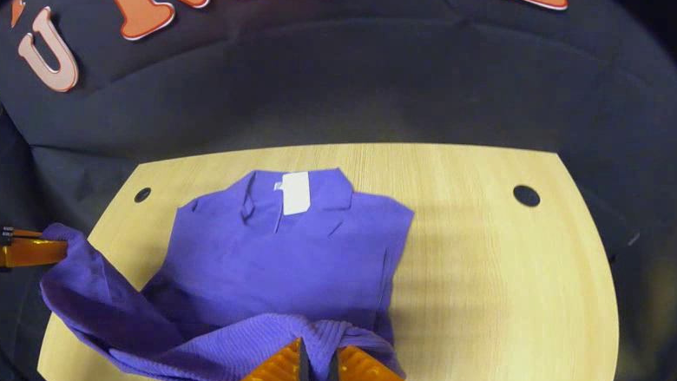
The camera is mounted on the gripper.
the point at x=259, y=375 or the point at x=376, y=134 farther away:
point at x=376, y=134
estimated depth of the point at x=371, y=291 (centimetres):
33
the point at x=221, y=308 z-depth (centimetres):
32
